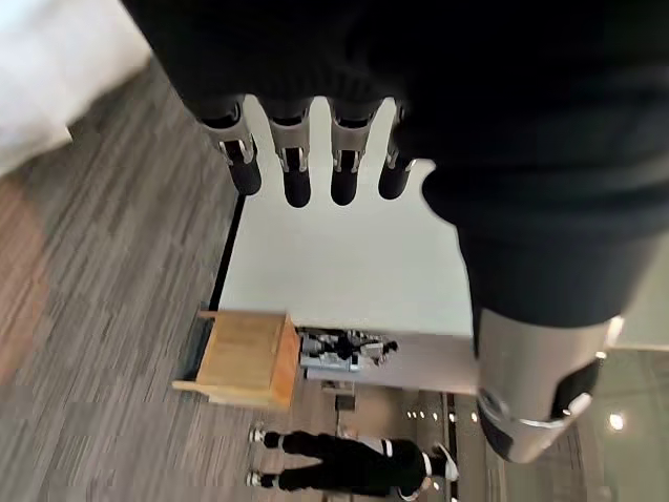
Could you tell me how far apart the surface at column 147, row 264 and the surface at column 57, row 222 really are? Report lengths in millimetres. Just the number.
308
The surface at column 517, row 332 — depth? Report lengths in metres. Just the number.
0.091
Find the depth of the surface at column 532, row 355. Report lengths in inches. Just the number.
3.6
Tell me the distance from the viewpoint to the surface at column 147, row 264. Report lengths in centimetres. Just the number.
108.3
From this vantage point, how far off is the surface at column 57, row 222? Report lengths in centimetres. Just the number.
80.0
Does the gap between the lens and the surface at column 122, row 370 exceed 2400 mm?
No
